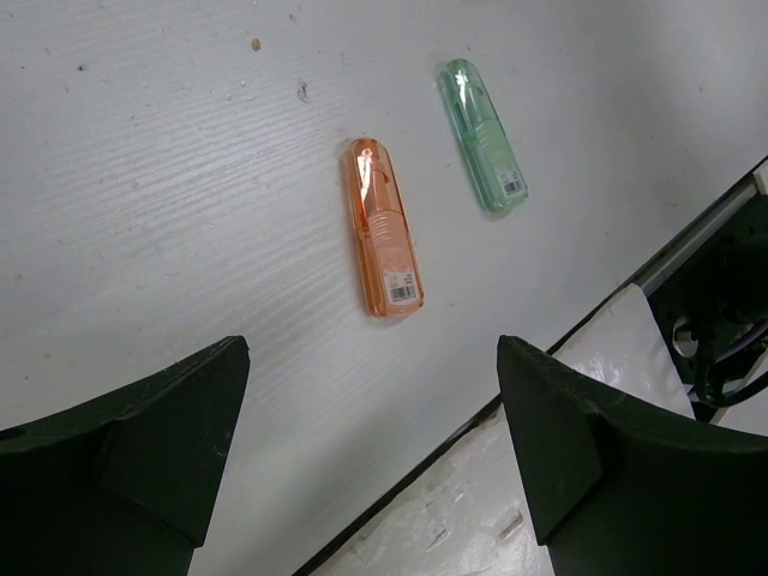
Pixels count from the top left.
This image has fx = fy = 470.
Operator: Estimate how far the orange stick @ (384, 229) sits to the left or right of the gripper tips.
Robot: Right by 0.005 m
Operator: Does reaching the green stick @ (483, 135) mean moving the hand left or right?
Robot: Right
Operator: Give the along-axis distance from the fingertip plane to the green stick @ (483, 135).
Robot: 0.142 m
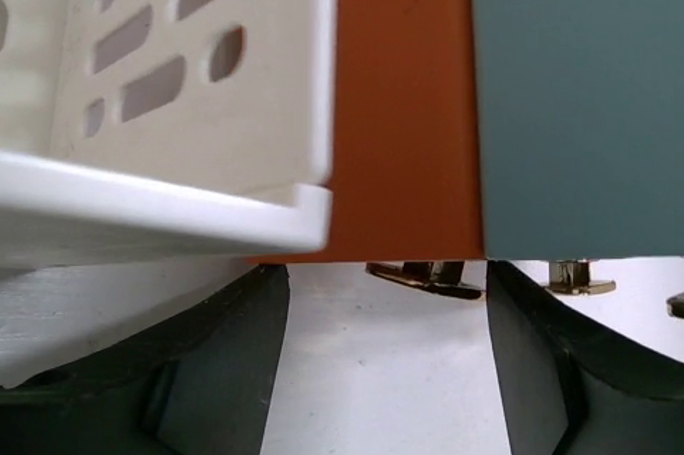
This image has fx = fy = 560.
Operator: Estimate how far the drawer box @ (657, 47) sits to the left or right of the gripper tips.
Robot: Right by 0.041 m
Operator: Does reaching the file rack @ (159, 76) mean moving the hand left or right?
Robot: Left
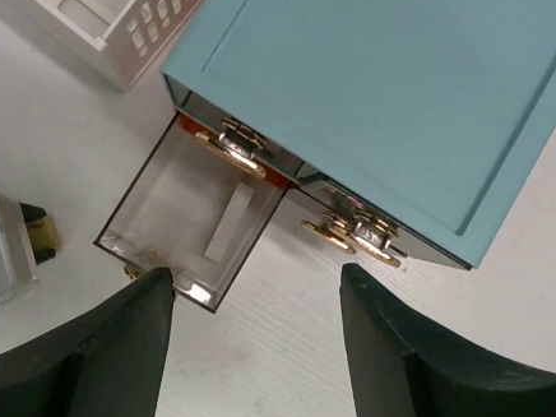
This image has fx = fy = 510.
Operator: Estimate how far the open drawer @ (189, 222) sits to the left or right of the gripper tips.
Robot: Left by 0.053 m
